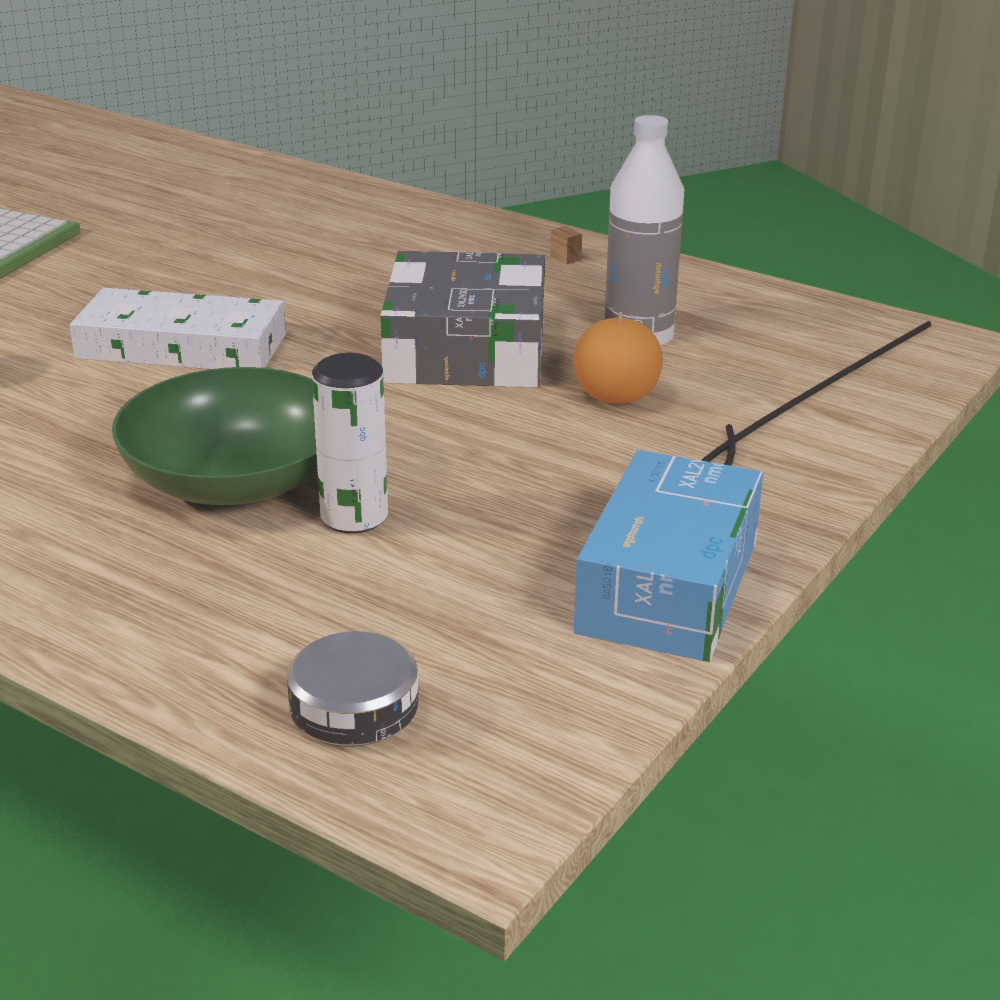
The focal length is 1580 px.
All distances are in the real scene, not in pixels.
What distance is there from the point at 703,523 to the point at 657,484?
6.1 centimetres

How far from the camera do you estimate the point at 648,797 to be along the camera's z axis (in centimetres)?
225.6

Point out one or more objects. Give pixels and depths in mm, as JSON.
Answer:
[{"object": "bottle", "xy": [645, 233], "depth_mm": 1450}]

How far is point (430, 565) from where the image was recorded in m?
1.190

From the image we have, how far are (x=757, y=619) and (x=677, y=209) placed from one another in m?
0.476

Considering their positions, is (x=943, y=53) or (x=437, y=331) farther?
(x=943, y=53)

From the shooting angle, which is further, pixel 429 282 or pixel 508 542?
pixel 429 282

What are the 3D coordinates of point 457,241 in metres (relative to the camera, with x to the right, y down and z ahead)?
(-0.047, -0.284, 1.734)

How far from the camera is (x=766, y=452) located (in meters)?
1.340

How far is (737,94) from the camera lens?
439.4 centimetres

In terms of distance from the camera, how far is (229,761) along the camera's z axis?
99.8 cm

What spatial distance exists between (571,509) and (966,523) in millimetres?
1815

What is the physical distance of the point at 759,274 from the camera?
166.3 centimetres

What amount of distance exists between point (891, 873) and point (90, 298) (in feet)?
4.249

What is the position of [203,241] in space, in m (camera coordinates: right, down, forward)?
(-0.325, -0.283, 1.729)

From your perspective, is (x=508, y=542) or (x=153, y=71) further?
(x=153, y=71)

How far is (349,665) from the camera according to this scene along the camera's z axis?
1.027 m

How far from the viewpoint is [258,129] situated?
381.7 centimetres
